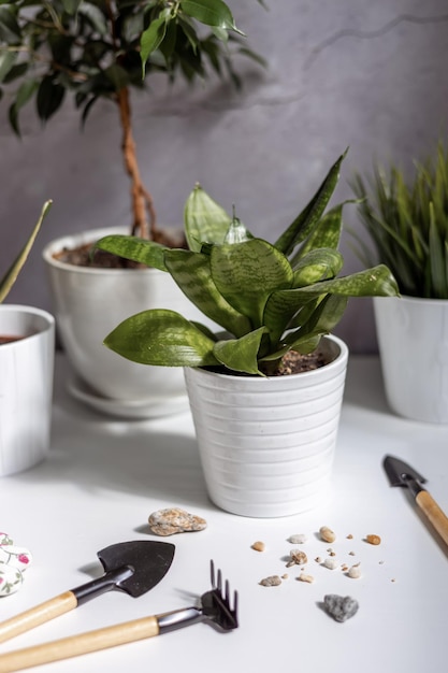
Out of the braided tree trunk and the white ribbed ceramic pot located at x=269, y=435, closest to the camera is the white ribbed ceramic pot.
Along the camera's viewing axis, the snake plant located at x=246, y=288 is 98.9 centimeters out.
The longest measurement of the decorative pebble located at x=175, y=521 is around 4.5 centimeters.
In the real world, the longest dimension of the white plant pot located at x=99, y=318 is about 17.6 centimeters.
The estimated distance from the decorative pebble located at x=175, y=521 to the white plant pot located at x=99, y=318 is 24.6 centimeters.
